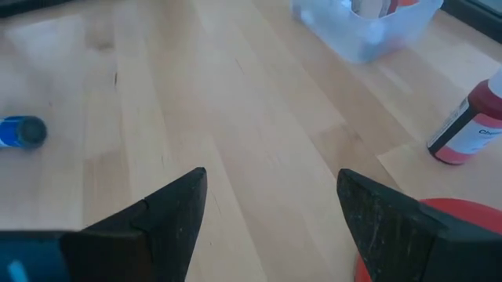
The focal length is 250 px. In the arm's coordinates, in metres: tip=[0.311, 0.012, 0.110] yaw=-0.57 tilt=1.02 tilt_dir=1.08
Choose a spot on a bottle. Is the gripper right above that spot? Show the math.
Bottle: pixel (471, 128)
Spot straight below the gripper: (281, 252)
Offset right in the image ≈ 0.157 m
Offset up in the image ≈ 0.077 m
Image right, in the arm's axes = (cos(yaw), sin(yaw)) = (cos(-0.57), sin(-0.57)) = (0.842, -0.540)
Image up, in the arm's axes = (-sin(yaw), cos(yaw)) = (0.540, 0.842)
Move = offset right × image right + offset up × image up = 0.157 × (0.842, -0.540) + 0.077 × (0.540, 0.842) = (0.174, -0.020) m
Target = tip + move = (0.311, 0.012) + (0.174, -0.020) = (0.485, -0.008) m
Length of the move = √(0.174² + (-0.020)²) = 0.175 m
Lined up (within 0.02 m)? 0.175 ≥ 0.02, so no
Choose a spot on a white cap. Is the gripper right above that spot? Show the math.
White cap: pixel (496, 81)
Spot straight below the gripper: (281, 252)
Offset right in the image ≈ 0.157 m
Offset up in the image ≈ 0.088 m
Image right, in the arm's axes = (cos(yaw), sin(yaw)) = (cos(-0.57), sin(-0.57)) = (0.842, -0.540)
Image up, in the arm's axes = (-sin(yaw), cos(yaw)) = (0.540, 0.842)
Move = offset right × image right + offset up × image up = 0.157 × (0.842, -0.540) + 0.088 × (0.540, 0.842) = (0.180, -0.011) m
Target = tip + move = (0.311, 0.012) + (0.180, -0.011) = (0.491, 0.001) m
Length of the move = √(0.180² + (-0.011)²) = 0.180 m
Lined up (within 0.02 m)? 0.180 ≥ 0.02, so no
